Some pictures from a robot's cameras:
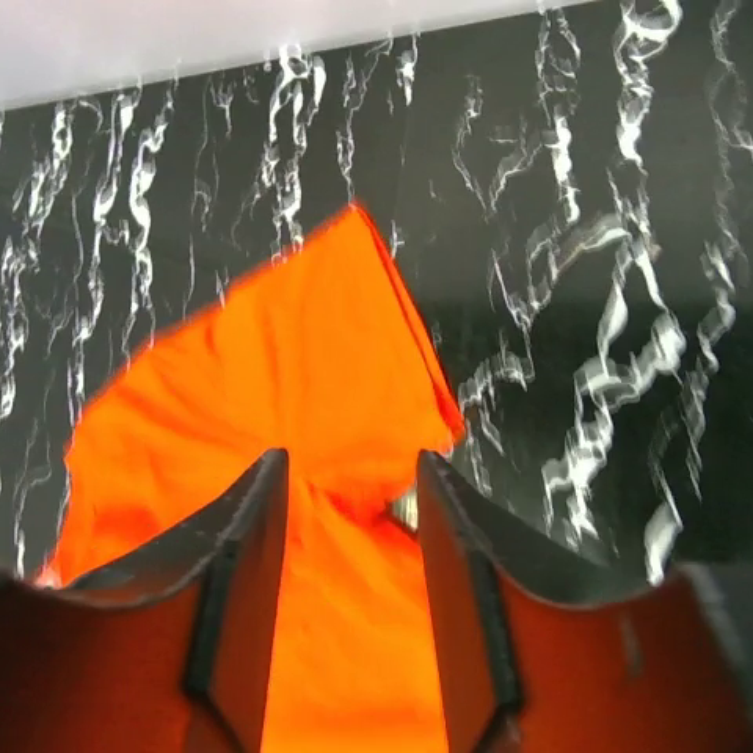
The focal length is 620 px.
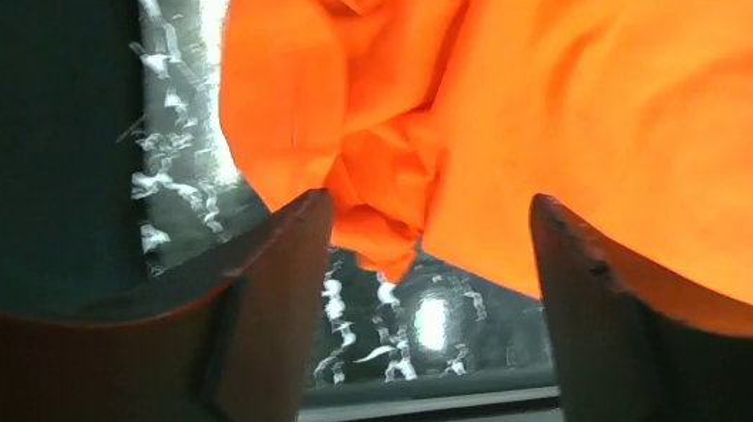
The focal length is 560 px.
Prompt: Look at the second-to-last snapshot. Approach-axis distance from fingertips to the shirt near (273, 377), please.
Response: Roughly 174 mm.

